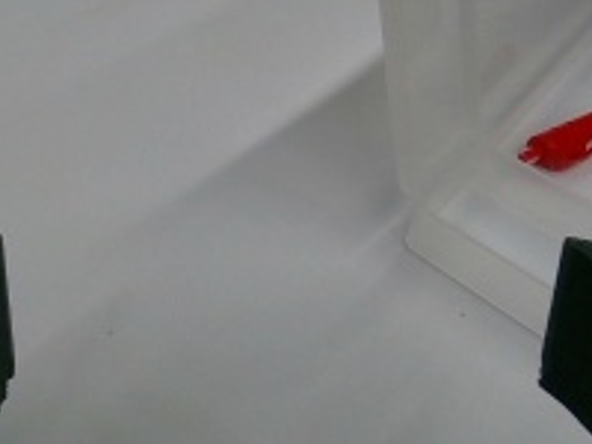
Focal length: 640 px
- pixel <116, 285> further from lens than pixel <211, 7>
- nope
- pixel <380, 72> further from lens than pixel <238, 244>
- yep
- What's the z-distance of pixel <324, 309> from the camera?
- 0.196 meters
